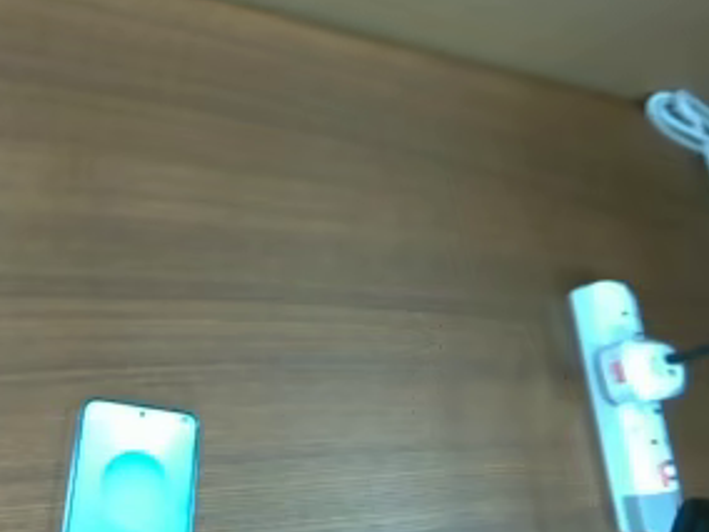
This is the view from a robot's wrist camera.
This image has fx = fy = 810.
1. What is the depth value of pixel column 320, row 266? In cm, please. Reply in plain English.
Pixel column 320, row 266 lies at roughly 56.2cm from the camera.
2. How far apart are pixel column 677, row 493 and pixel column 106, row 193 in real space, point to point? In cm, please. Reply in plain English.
The distance of pixel column 677, row 493 from pixel column 106, row 193 is about 50.0cm.
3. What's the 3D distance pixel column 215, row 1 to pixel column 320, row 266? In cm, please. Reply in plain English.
Straight-line distance, pixel column 215, row 1 to pixel column 320, row 266: 20.9cm.
